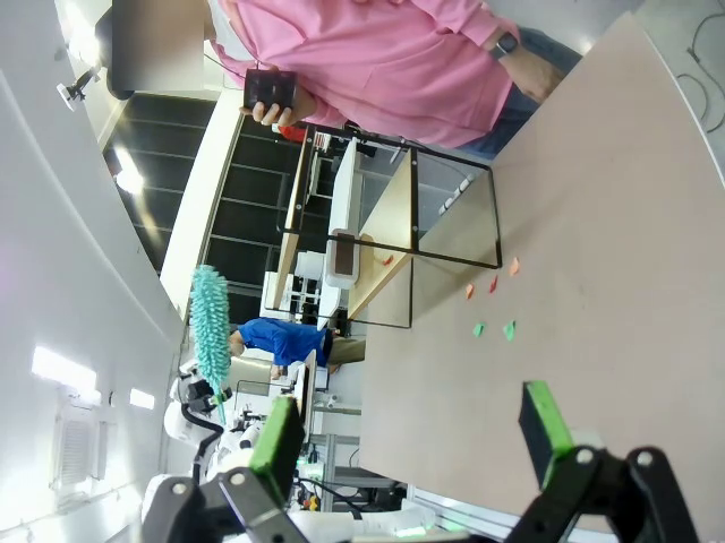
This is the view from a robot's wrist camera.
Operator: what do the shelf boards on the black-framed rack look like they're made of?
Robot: they look like they're made of light-coloured wood.
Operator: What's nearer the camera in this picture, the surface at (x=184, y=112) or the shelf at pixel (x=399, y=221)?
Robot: The shelf at pixel (x=399, y=221), by the look of it.
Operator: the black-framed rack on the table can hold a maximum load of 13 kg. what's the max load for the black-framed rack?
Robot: it can hold up to 13 kg.
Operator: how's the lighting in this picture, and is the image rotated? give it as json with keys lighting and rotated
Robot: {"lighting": "bright indoor lights with some glare", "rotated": true}
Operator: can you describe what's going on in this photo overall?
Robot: it's a sideways view of a lab-like room, with dark gripper jaws with green pads at the edge of the frame. a person stands by a table that has a small rack and a few little coloured bits on it. there's a fluffy duster, another person and some equipment in the background.
